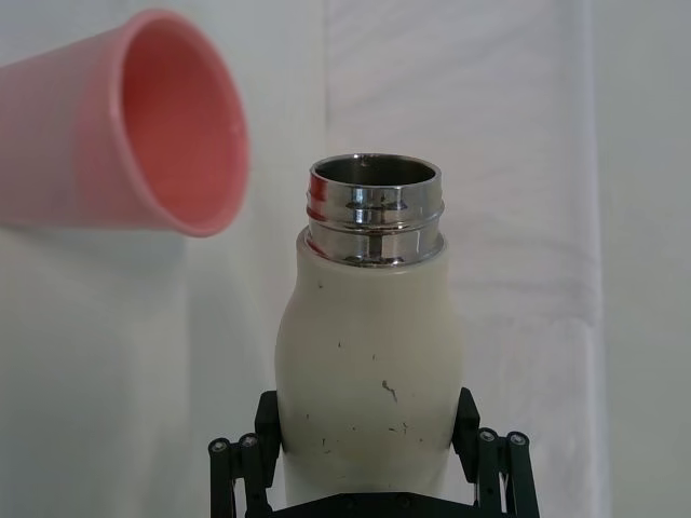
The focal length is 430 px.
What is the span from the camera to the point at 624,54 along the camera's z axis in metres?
0.47

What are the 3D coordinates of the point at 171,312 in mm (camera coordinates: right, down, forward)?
(-102, 27, 243)

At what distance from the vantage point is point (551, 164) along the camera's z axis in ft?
1.47

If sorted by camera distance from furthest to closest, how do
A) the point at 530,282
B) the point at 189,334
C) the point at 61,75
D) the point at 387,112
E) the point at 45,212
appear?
the point at 387,112
the point at 530,282
the point at 189,334
the point at 45,212
the point at 61,75

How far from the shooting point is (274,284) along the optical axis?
37.5 centimetres

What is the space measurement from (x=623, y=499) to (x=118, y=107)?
58.7 cm

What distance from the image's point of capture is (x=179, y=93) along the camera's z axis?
156 millimetres

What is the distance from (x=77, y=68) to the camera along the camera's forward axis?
0.359 ft

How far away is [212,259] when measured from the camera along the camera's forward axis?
11.20 inches

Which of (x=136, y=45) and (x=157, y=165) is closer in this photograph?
(x=136, y=45)

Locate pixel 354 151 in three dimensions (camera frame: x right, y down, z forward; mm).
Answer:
(7, -139, 515)

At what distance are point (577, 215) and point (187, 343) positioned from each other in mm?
395

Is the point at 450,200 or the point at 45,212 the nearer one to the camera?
the point at 45,212

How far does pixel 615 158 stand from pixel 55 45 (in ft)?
1.68

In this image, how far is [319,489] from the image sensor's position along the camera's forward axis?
14.7 cm

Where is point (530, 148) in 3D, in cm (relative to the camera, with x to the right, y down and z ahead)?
(19.6, -12.7, 45.5)

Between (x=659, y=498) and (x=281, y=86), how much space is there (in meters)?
0.58

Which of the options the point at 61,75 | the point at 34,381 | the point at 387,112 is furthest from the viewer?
the point at 387,112

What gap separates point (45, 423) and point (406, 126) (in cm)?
44.0

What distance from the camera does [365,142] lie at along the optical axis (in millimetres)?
511

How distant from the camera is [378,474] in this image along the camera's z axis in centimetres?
14.0

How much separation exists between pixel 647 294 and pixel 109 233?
0.51 metres

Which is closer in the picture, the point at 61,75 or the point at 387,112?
the point at 61,75
